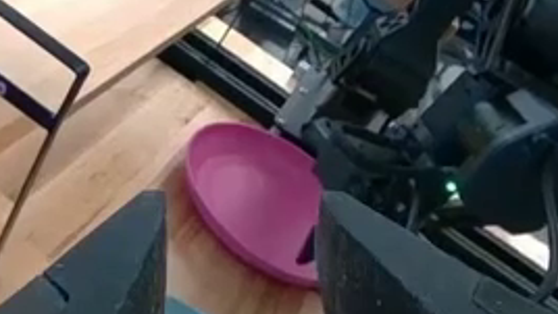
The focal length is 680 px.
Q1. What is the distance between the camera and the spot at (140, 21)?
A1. 0.469 m

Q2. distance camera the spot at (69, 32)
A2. 0.408 m

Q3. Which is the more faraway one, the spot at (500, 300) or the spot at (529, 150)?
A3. the spot at (529, 150)

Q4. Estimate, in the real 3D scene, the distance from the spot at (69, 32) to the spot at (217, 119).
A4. 0.331 m

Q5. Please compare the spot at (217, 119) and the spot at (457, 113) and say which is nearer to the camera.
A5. the spot at (457, 113)

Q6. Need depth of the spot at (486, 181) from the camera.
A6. 0.425 m

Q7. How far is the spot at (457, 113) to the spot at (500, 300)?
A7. 0.422 m

